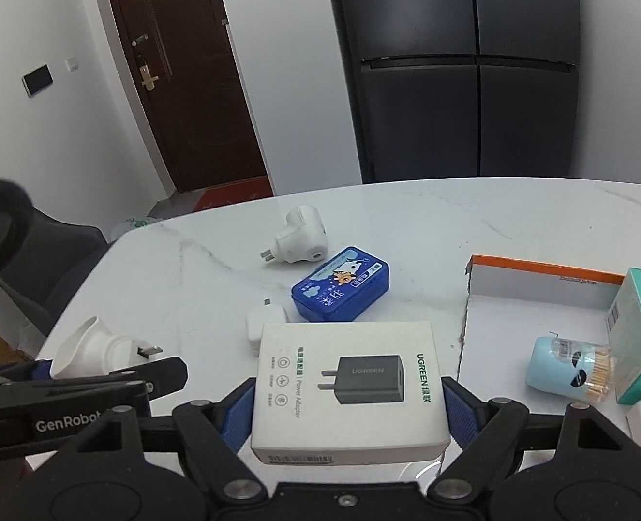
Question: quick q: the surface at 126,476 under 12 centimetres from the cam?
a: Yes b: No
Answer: a

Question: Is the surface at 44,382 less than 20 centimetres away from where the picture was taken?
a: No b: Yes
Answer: b

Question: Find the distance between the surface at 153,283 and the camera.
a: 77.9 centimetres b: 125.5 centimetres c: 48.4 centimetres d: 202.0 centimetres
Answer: c

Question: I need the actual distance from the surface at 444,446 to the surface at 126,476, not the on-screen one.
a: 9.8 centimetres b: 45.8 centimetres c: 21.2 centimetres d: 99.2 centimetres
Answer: a

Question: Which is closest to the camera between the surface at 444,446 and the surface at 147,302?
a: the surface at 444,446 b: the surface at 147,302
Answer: a

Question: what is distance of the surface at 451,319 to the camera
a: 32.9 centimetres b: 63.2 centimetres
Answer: a

